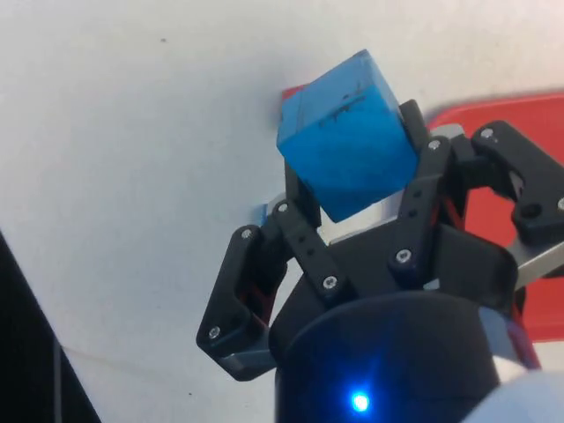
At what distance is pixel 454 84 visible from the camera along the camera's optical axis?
0.371m

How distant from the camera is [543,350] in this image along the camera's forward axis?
0.534 m

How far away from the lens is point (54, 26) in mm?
360

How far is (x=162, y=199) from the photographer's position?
0.443 metres

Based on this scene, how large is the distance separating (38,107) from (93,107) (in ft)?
0.136

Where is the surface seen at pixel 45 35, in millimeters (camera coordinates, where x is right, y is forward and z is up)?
(-160, 364, 125)

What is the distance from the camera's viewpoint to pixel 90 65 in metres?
0.375

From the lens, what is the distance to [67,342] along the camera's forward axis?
0.563 m

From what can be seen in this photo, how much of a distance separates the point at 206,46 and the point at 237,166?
0.315 ft

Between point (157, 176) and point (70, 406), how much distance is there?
0.801 m

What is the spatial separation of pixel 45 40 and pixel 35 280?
0.240 meters

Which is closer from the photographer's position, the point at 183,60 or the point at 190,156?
the point at 183,60

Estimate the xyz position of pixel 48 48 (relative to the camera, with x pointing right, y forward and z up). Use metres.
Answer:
(-0.160, 0.369, 0.117)

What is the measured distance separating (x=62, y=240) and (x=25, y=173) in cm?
7.1

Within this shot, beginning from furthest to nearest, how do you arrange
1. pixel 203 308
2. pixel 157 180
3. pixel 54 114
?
pixel 203 308 → pixel 157 180 → pixel 54 114

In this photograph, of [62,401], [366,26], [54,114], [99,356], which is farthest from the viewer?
[62,401]

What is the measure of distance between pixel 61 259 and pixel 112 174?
11.4 centimetres

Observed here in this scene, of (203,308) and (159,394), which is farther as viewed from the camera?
(159,394)

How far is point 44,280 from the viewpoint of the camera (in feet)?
1.667

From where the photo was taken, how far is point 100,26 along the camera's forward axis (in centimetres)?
35.8

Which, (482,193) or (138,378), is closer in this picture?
(482,193)

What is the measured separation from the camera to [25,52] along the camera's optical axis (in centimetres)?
37.2

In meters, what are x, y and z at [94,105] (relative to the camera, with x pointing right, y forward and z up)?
(-0.138, 0.393, 0.084)
